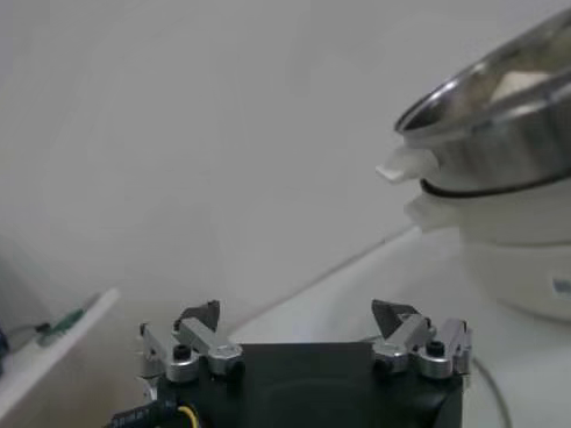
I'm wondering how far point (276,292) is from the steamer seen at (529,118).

565 mm

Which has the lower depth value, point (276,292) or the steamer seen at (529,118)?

the steamer seen at (529,118)

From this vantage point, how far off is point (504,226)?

332 mm

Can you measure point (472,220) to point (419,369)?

241 mm

